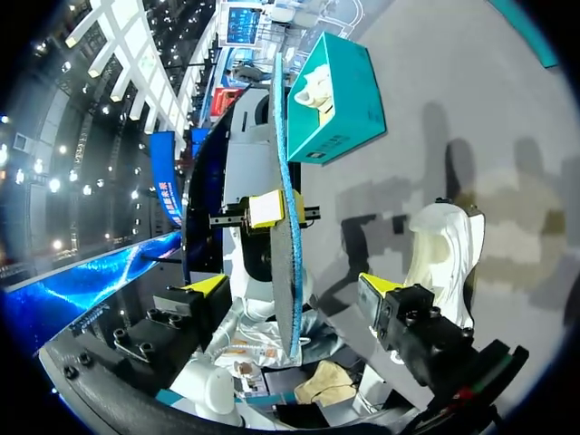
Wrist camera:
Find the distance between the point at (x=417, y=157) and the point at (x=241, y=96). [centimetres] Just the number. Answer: 298.9
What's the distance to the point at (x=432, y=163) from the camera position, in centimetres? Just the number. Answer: 27.1
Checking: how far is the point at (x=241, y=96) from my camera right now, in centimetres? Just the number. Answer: 255.9
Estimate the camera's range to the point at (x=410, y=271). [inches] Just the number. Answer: 8.8
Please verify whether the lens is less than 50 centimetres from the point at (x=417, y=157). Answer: Yes.
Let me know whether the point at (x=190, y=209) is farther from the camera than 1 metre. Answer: Yes.
